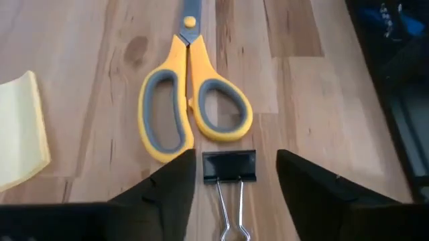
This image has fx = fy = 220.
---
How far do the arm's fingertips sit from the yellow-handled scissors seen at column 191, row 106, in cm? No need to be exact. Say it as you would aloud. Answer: six centimetres
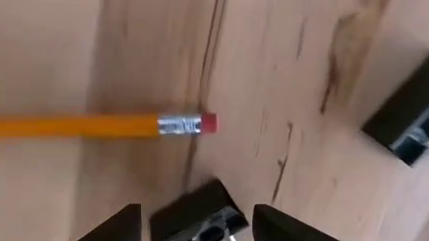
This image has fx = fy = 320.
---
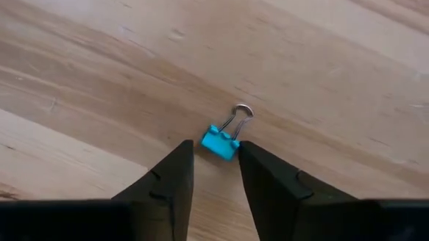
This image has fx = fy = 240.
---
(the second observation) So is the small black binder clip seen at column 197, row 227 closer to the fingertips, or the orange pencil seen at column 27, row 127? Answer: the small black binder clip
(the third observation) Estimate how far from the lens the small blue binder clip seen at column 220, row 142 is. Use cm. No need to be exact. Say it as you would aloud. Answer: ten centimetres
